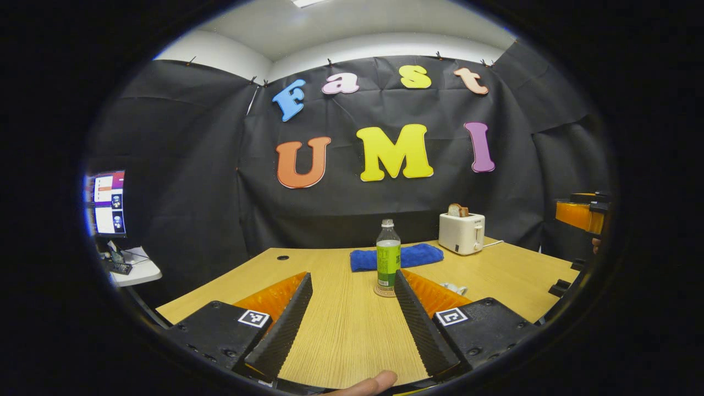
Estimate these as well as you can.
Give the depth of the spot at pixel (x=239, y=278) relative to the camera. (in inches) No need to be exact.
16in.
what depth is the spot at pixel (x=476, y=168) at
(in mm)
667mm.
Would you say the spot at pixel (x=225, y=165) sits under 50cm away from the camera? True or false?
False.
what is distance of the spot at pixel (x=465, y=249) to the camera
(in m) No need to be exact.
0.50m.
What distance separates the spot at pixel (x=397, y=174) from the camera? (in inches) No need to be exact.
29in.
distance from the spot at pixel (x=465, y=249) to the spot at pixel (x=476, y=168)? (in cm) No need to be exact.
45cm.
